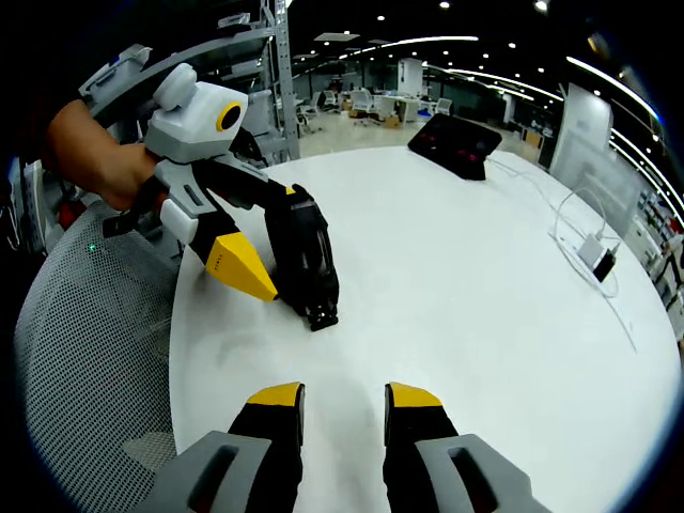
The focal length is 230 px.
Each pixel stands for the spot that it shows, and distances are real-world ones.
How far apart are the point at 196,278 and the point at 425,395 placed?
10.63 inches

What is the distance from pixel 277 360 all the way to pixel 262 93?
1349mm

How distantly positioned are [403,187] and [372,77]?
5.66 meters

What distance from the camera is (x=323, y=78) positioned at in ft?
12.35

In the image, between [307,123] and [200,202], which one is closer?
[200,202]

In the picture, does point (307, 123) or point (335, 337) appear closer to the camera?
point (335, 337)

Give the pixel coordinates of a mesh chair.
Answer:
[84, 354]

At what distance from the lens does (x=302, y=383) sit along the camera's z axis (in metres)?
0.15

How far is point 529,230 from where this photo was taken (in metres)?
0.27

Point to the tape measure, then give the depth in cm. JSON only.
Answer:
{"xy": [305, 258], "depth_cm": 17.5}

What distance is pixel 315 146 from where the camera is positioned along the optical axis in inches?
101.78

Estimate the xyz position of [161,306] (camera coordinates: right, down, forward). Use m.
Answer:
(-0.224, 0.042, 0.210)

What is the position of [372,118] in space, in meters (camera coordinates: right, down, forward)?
(0.526, -2.837, 3.466)

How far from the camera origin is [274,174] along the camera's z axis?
1.478ft

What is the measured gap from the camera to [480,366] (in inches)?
5.93

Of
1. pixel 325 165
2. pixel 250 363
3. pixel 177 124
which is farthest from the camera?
pixel 325 165

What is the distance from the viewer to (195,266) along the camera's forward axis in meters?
0.25

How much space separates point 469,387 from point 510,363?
1.91 inches

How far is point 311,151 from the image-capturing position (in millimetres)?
2468
